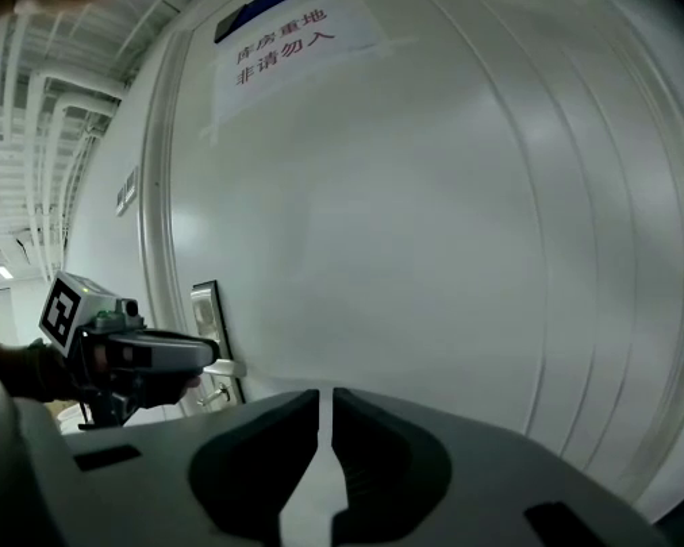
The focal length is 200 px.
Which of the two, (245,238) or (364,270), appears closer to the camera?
(364,270)

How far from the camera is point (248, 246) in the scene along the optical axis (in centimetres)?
27.5

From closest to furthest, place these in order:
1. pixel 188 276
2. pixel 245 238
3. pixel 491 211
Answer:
pixel 491 211
pixel 245 238
pixel 188 276

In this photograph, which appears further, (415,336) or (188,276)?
(188,276)

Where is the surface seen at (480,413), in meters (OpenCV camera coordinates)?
(0.166, 0.159, 0.183)

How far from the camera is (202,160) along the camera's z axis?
0.993ft

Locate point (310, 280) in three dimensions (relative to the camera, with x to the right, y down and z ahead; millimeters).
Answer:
(-38, 8, 245)

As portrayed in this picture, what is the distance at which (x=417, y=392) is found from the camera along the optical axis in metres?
0.21

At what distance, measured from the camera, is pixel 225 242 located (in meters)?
0.29

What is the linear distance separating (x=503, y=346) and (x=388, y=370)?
129mm

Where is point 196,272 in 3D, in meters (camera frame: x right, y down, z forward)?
(-0.261, -0.007, 0.319)

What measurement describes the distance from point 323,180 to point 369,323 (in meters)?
0.17

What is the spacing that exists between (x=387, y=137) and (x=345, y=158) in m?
0.05

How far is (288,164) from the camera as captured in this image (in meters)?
0.25

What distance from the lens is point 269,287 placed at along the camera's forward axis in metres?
0.27

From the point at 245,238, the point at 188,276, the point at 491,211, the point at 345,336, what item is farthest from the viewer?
the point at 188,276

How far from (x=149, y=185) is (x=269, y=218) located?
0.37m

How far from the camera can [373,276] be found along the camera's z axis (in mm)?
220

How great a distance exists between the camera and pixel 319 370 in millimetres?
248

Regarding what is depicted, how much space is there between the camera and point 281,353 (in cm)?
26.7

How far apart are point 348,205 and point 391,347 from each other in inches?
6.53

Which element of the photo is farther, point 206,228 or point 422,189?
point 206,228

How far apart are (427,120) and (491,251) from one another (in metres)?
0.15
